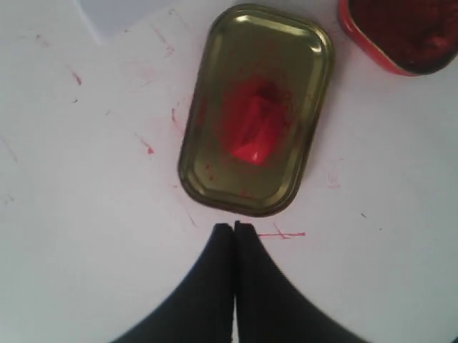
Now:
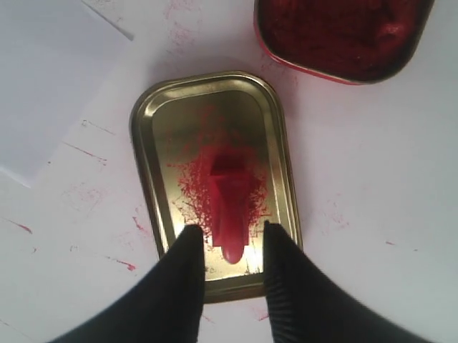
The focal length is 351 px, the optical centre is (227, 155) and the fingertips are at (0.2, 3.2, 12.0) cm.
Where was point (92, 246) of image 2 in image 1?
[126, 119]
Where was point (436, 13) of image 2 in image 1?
out of view
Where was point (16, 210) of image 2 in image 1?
[76, 59]
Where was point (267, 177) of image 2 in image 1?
[293, 122]
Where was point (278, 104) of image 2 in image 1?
[330, 65]
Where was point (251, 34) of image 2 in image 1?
[332, 1]
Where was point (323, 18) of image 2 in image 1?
[394, 12]
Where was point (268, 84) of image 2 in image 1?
[330, 45]
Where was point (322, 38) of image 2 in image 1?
[387, 27]
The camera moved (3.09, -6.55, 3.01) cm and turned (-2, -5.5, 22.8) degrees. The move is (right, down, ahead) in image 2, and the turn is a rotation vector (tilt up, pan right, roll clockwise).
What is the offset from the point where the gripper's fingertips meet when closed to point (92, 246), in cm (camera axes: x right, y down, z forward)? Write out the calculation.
Same point in image 1: (126, 119)
Lens distortion: small
With the camera's turn undone = (126, 119) rotated by (2, 5.5, -22.8) degrees = (152, 142)
Parallax in y = 142 - 246 = -104 px
Pixels from centre = 142 - 155 = -13 px
Depth = (focal length · move down - pixels from centre · move ahead) / parallax = (351 · (-6.55) - (-13) · 3.01) / (-104) = (-2299.05 - (-39.13)) / (-104) = -2259.92 / (-104) = 21.7 cm
Right of the camera = (x - centre x) · depth / focal length = (92 - 227) · 21.7 / 351 = -8.3 cm
Down from the camera = (y - centre y) · depth / focal length = (246 - 155) · 21.7 / 351 = 5.6 cm
Offset = (right, down, depth) - fingertips = (-8.3, 5.6, 21.7) - (0.2, 3.2, 12.0) = (-8.5, 2.4, 9.7) cm
Between the fingers? no
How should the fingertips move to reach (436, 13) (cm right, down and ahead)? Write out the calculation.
Same point in image 1: out of view, so can't triangulate
Depth by eye ≈ 19.1 cm
Right of the camera ≈ 11.2 cm
Down from the camera ≈ -7.7 cm
Offset = (right, down, depth) - fingertips = (11.2, -7.7, 19.1) - (0.2, 3.2, 12.0) = (11.0, -10.9, 7.1) cm
Between the fingers? no
